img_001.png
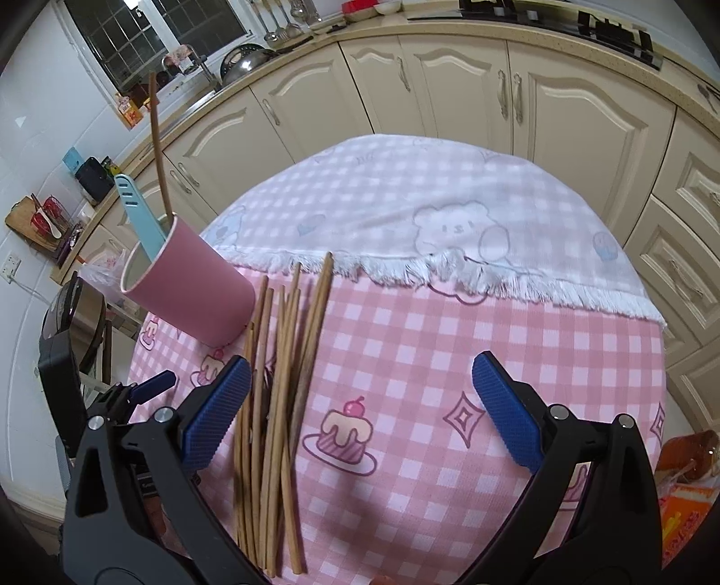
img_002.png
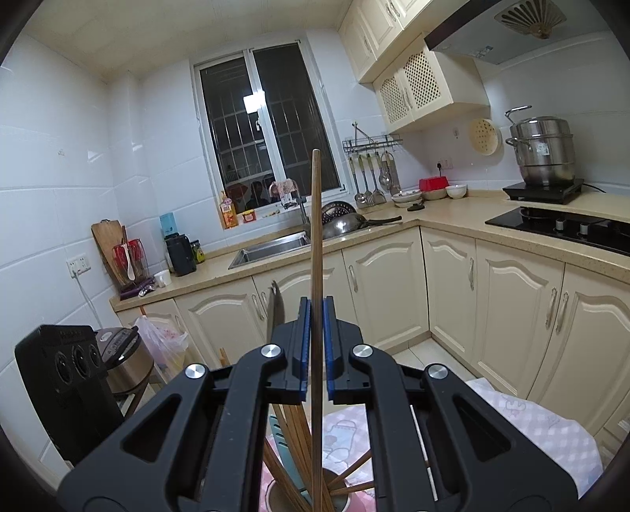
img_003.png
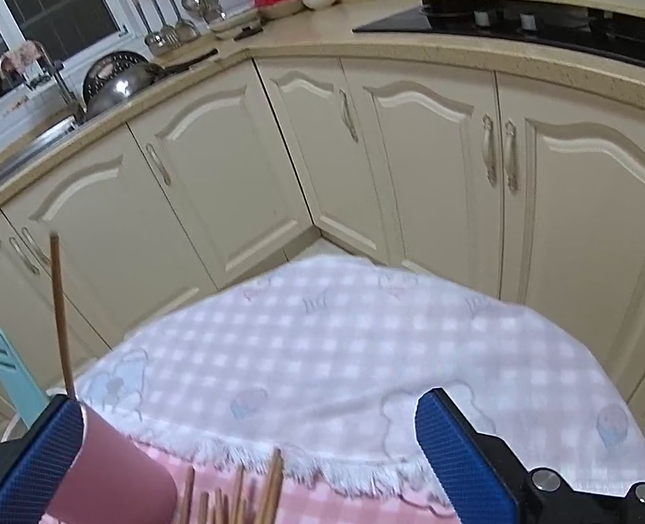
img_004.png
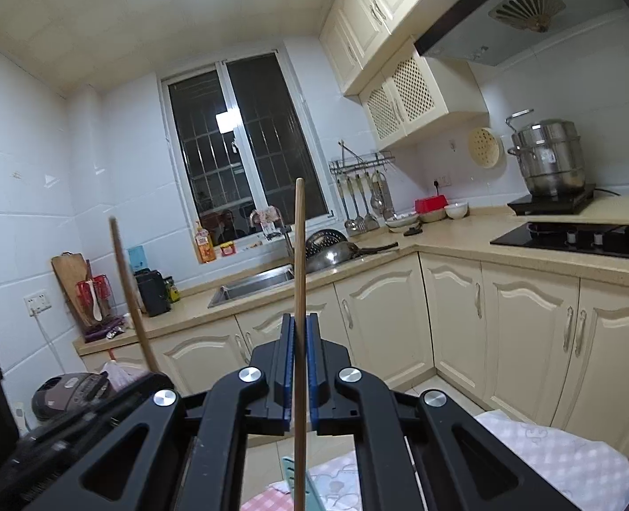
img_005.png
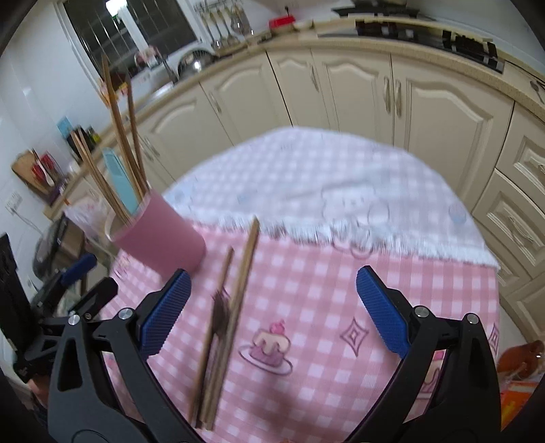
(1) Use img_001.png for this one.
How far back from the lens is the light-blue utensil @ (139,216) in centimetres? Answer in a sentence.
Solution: The light-blue utensil @ (139,216) sits about 18.8 centimetres away.
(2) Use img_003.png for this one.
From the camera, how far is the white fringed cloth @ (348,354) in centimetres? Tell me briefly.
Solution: Around 32.8 centimetres.
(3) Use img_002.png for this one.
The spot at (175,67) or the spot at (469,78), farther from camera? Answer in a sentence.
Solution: It would be the spot at (175,67).
